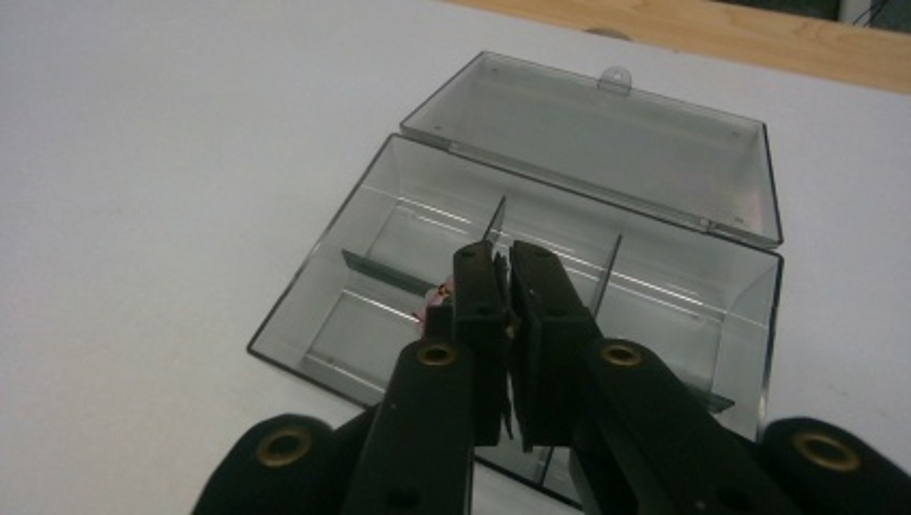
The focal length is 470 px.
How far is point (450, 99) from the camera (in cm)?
30.1
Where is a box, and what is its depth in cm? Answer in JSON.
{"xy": [622, 177], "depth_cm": 26.6}
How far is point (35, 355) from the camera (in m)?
0.227
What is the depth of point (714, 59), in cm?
30.9
